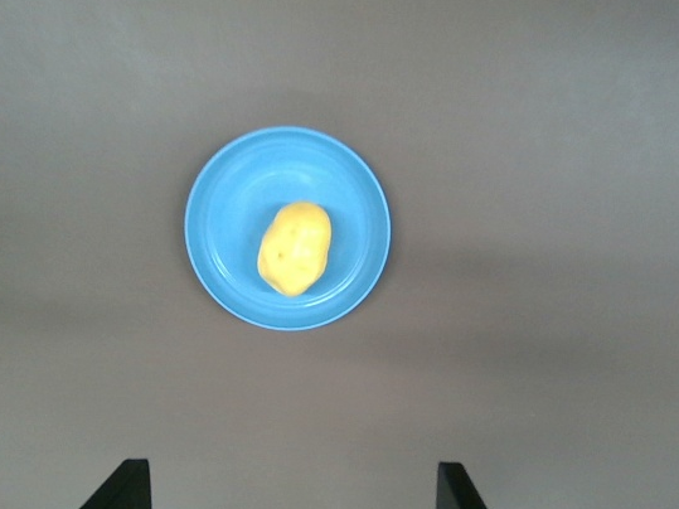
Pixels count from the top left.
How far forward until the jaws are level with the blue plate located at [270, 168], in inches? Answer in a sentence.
The remaining forward travel before the fingers are even with the blue plate located at [270, 168] is 12.8 in.
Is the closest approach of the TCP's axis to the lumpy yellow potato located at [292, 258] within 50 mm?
No
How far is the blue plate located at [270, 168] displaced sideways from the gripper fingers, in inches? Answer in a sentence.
The sideways correction needed to align the end effector with the blue plate located at [270, 168] is 1.7 in to the left.
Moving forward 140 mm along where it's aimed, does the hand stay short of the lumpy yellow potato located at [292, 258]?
Yes
